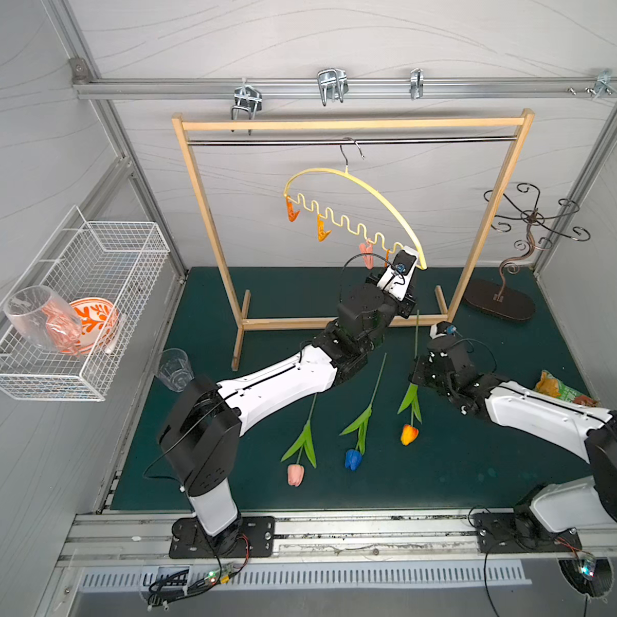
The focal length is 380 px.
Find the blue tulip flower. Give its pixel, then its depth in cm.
(354, 457), 82.6 cm
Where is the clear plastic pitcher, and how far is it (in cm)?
(35, 311), 49.1 cm
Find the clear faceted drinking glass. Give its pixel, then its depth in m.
(176, 372), 0.984 m
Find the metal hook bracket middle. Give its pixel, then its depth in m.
(332, 82), 0.783 m
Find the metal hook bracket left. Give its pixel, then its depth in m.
(248, 97), 0.805 m
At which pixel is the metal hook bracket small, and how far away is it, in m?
(416, 86), 0.805 m
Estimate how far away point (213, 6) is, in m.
0.740
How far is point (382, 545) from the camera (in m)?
0.745
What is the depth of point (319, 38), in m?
0.779
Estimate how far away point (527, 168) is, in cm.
100.8
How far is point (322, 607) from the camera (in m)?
0.683
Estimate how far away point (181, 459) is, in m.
0.463
